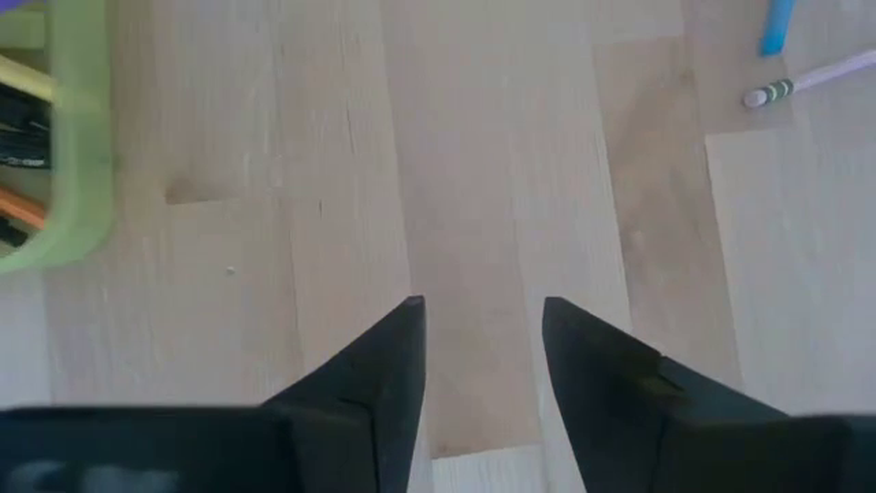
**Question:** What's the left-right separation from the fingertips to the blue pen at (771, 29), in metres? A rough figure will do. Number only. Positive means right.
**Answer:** 0.15

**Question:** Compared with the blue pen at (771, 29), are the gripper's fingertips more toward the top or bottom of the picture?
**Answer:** bottom

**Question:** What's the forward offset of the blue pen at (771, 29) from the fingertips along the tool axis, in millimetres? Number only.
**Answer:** 142

